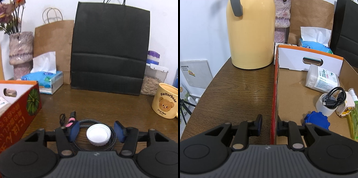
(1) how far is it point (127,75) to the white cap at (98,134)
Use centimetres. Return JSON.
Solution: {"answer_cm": 24.3}
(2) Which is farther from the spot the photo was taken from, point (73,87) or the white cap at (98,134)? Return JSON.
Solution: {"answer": "point (73,87)"}
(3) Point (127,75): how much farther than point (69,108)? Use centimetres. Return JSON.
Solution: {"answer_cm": 7.1}
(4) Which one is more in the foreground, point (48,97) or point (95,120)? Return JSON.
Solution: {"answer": "point (95,120)"}
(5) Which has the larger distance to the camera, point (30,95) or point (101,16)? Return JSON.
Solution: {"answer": "point (101,16)"}
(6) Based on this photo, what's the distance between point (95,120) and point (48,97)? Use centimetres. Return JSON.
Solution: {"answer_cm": 17.8}
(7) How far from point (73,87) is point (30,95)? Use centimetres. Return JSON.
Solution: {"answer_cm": 19.4}
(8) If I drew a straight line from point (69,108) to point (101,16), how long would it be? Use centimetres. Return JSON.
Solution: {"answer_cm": 30.9}
